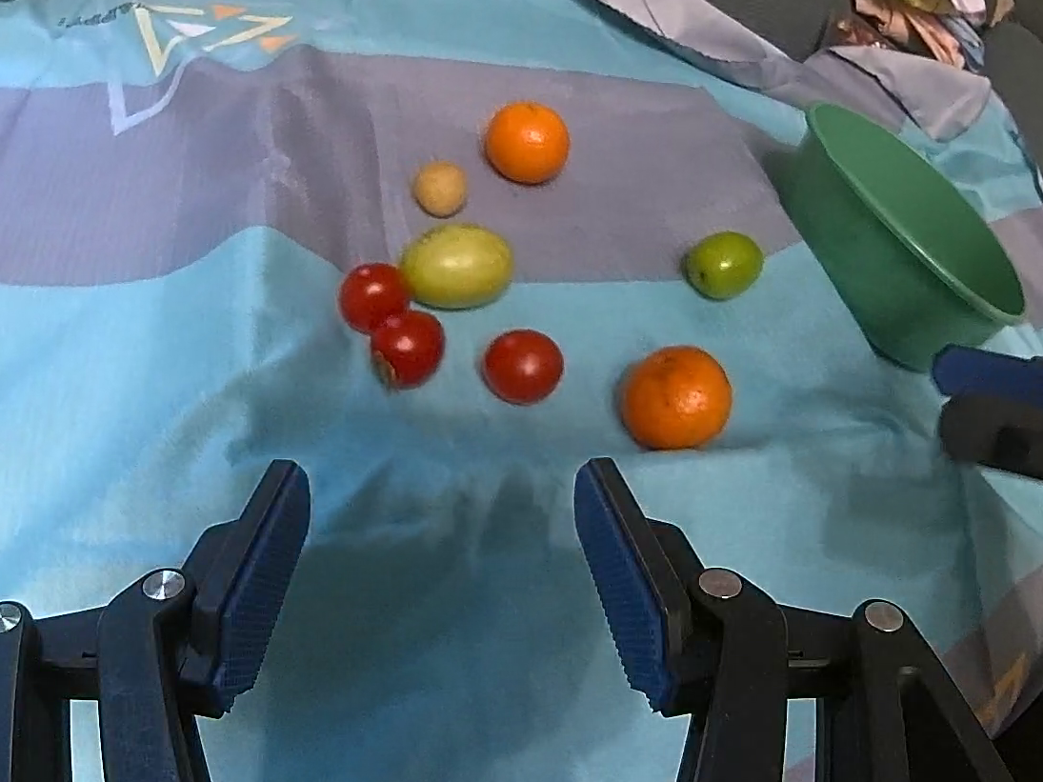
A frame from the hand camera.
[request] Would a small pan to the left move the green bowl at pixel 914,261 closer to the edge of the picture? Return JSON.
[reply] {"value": "yes"}
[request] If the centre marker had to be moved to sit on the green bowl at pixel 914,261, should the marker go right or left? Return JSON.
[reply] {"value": "right"}
